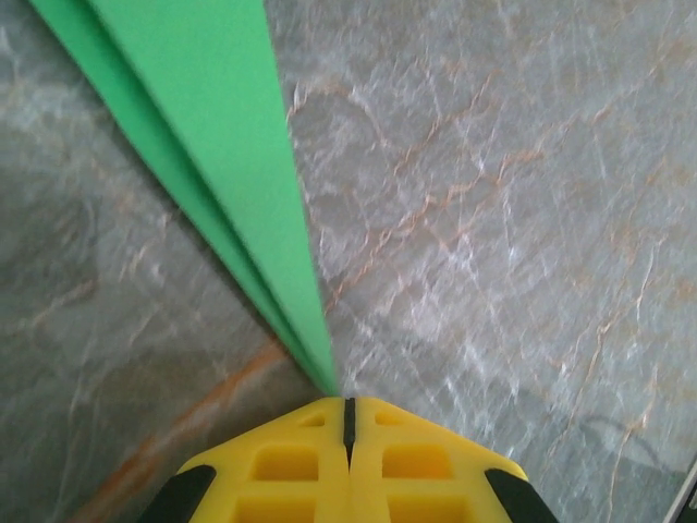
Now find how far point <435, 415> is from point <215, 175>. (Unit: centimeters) 8.6
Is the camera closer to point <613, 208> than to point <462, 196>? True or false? false
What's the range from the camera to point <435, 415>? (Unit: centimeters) 11.8
